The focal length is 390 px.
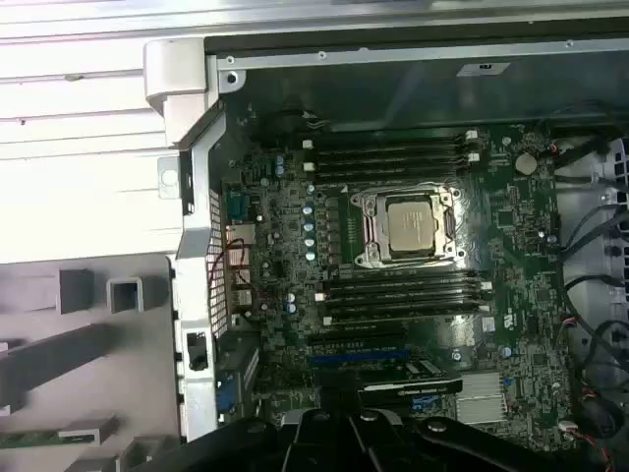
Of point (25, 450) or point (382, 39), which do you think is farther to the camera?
point (25, 450)

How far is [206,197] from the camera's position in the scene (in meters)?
0.222

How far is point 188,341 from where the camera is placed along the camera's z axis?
0.204 m

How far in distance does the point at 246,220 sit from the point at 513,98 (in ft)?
0.791

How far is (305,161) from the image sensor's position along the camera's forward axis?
352mm

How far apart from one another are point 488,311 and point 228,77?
0.295m

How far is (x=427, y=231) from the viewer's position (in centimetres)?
35.2

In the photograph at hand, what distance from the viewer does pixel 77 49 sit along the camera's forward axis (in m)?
0.374

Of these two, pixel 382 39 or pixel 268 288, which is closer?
pixel 382 39

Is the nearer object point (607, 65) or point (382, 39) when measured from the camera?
point (382, 39)

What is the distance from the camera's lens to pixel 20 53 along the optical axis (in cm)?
37.3

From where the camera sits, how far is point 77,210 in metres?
0.371

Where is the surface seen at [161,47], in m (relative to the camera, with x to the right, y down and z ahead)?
(-0.083, -0.105, 0.209)

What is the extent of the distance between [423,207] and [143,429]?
329 millimetres

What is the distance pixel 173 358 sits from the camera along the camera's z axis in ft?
1.188

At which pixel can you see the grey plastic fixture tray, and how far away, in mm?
(148,343), 361 mm

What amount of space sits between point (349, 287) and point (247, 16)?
282 mm

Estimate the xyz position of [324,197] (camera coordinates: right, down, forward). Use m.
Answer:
(0.010, -0.040, 0.358)
